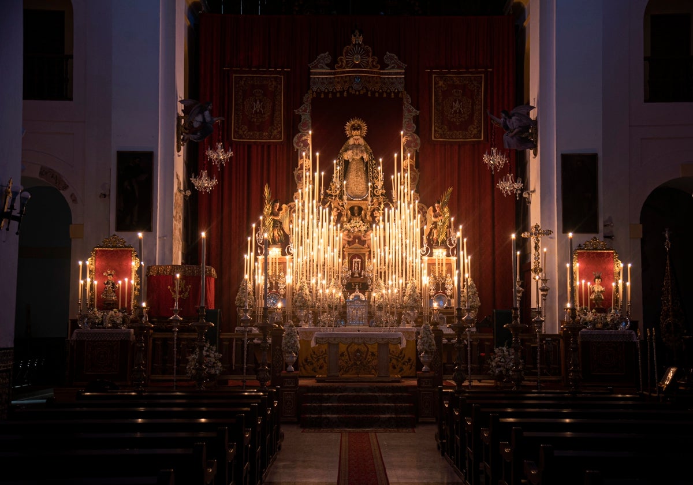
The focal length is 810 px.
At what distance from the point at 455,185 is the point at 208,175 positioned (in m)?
5.34

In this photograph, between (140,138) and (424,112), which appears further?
(424,112)

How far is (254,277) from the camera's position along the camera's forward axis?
1631cm

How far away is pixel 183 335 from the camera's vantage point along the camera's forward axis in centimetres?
1247

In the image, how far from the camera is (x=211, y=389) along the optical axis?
885 centimetres

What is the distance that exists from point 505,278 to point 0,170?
11204 millimetres

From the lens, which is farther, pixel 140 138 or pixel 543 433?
pixel 140 138

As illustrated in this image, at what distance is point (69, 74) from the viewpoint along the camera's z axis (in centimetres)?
1584

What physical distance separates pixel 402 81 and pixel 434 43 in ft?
3.80

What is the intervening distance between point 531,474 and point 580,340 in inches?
328

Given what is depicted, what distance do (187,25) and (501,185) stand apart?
748cm

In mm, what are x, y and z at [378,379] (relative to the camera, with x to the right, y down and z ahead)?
(488, 2080, 12352)

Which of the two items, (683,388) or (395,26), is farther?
(395,26)

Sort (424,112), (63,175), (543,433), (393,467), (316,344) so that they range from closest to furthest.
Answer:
(543,433) → (393,467) → (316,344) → (63,175) → (424,112)

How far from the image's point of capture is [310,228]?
15656mm

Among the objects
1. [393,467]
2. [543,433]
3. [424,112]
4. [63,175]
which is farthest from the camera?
[424,112]

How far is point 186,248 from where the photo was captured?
17125 millimetres

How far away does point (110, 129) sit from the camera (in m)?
14.9

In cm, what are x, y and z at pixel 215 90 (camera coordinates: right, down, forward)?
(-283, -329, 1755)

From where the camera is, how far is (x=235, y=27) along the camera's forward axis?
1764 centimetres

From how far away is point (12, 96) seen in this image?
874cm

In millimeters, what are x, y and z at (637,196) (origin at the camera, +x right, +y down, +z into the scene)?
(5354, -845, 14930)

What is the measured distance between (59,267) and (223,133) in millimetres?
4718
